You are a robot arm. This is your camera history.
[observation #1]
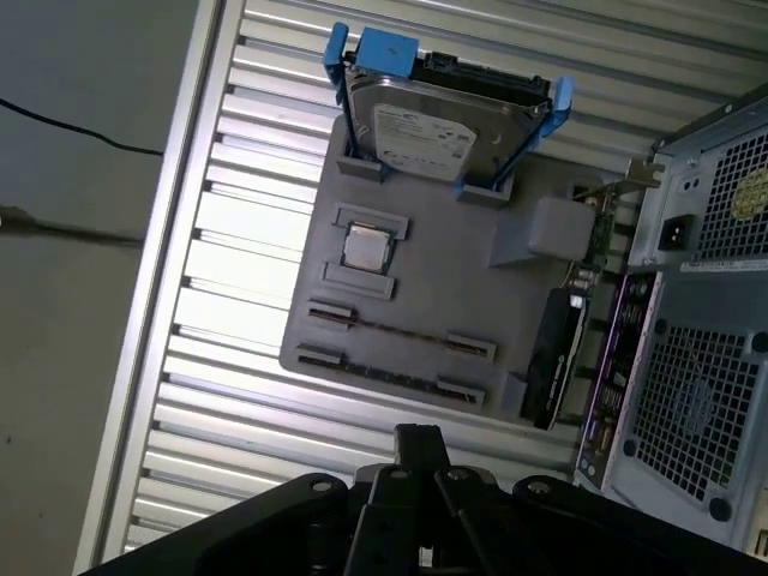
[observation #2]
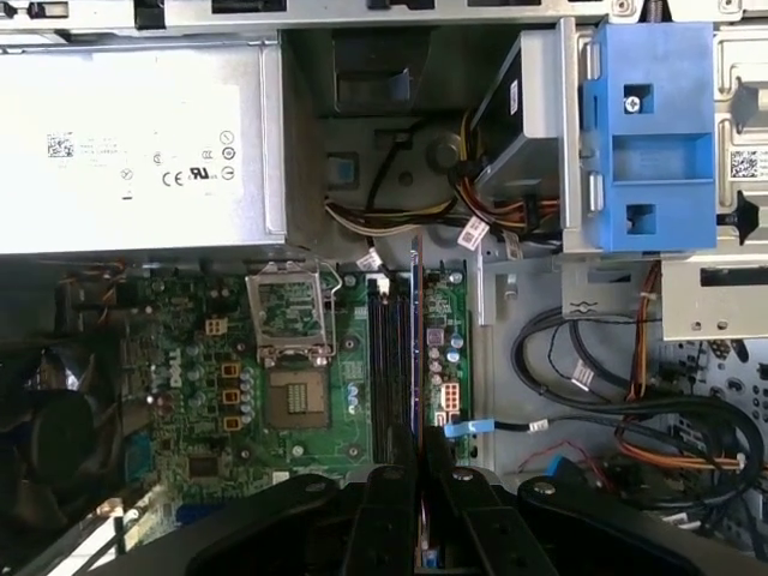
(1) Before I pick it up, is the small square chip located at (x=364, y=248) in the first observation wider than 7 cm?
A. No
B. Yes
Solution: A
